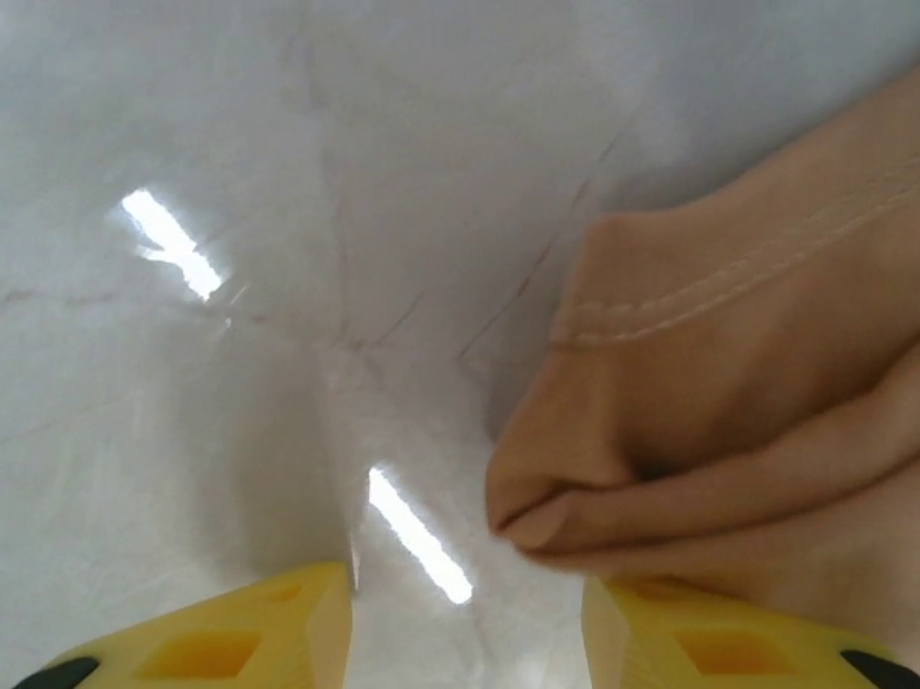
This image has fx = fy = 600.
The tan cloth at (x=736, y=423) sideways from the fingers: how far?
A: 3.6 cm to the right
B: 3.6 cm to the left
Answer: A
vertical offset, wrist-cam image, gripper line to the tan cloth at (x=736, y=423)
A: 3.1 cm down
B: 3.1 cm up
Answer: B
